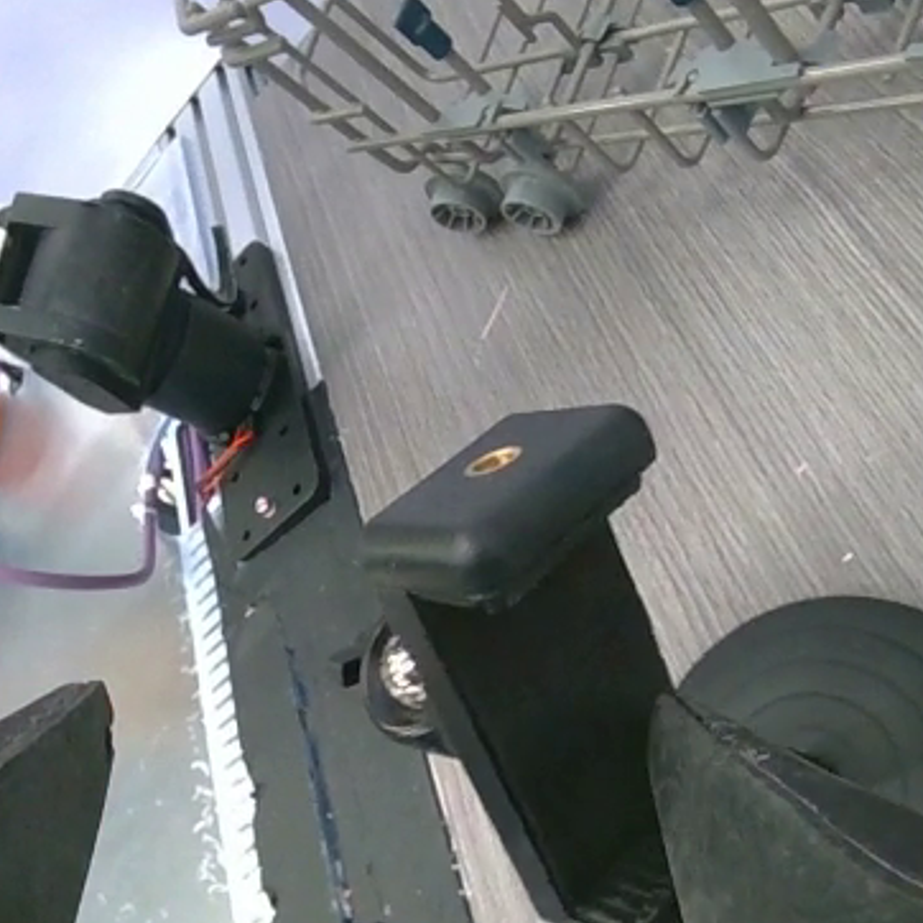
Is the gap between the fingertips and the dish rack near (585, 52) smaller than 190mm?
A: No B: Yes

A

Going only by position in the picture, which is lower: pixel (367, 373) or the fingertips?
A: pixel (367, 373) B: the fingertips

B

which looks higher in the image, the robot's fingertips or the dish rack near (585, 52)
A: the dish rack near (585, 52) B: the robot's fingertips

A

